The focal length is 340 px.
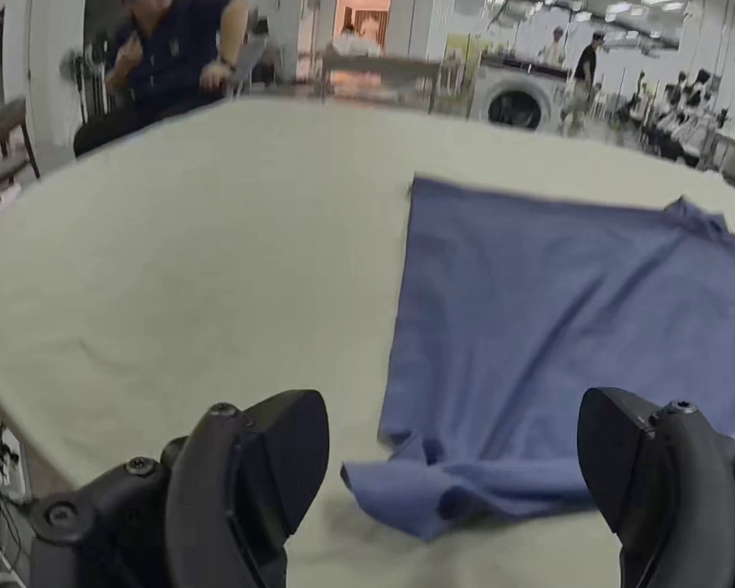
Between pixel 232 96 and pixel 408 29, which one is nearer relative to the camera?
pixel 232 96

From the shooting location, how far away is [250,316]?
282mm

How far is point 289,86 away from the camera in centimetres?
536.5

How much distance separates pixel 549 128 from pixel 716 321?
2.05 metres

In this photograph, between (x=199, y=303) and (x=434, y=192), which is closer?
(x=199, y=303)

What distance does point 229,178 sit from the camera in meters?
0.50

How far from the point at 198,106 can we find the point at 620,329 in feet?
4.84

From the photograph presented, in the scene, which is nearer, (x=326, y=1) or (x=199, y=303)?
(x=199, y=303)

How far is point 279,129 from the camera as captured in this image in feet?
2.46

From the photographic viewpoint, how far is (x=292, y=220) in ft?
1.34

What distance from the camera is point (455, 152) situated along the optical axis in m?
0.67

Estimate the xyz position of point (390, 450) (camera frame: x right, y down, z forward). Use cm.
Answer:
(1.0, 9.5, 19.6)

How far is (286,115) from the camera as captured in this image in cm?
87.7

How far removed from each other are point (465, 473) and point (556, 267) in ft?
0.86

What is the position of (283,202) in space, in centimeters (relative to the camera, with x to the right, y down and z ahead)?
(-11.5, -11.8, 44.5)

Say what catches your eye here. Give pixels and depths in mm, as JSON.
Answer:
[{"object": "soft blue short-sleeved shirt", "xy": [561, 337], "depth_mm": 264}]

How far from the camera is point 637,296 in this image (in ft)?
0.96

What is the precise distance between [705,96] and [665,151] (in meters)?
1.06
